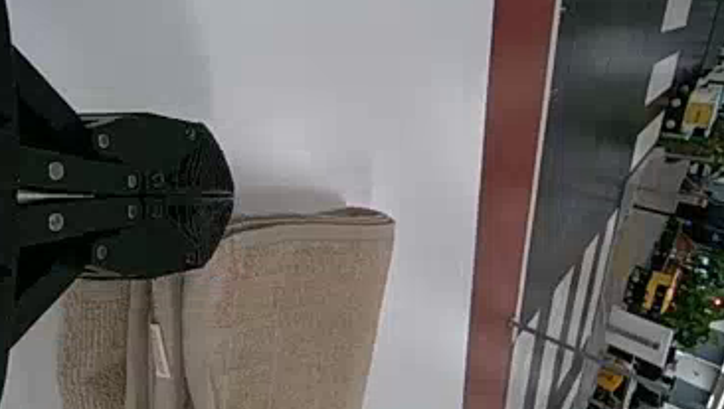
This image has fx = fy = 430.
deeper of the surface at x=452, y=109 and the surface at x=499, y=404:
surface at x=499, y=404
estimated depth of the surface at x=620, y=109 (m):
4.57
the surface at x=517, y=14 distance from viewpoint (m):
2.20
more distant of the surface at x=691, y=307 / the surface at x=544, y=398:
surface at x=691, y=307
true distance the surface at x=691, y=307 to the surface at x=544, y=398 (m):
5.86
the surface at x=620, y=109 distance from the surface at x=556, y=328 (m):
2.57
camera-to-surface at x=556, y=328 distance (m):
4.87
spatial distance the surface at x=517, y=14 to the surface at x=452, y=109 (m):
2.12
